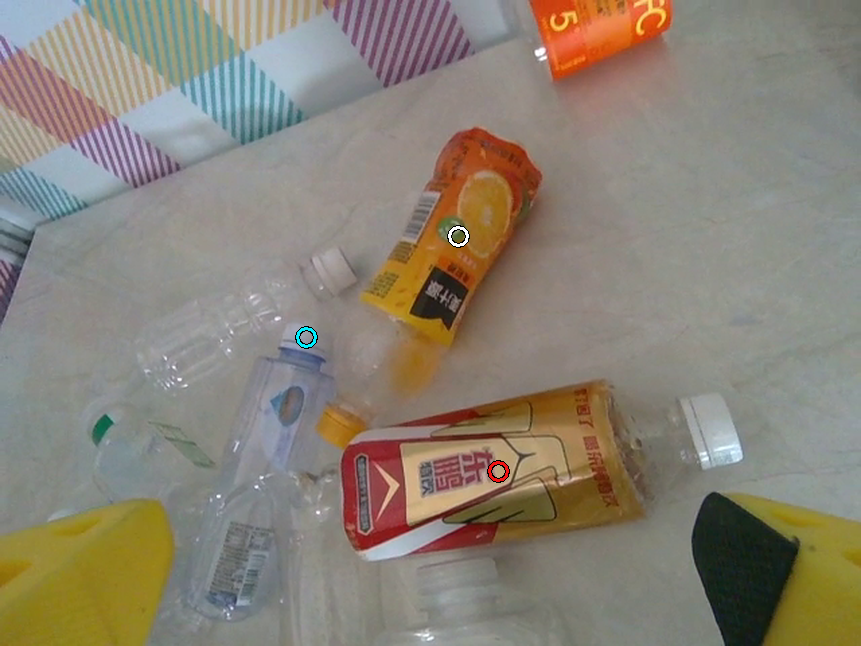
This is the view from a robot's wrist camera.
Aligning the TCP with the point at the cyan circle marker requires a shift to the left.
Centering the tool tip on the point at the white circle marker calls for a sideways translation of 17mm to the right.
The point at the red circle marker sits 145mm from the gripper's fingertips.
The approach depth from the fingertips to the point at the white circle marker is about 225mm.
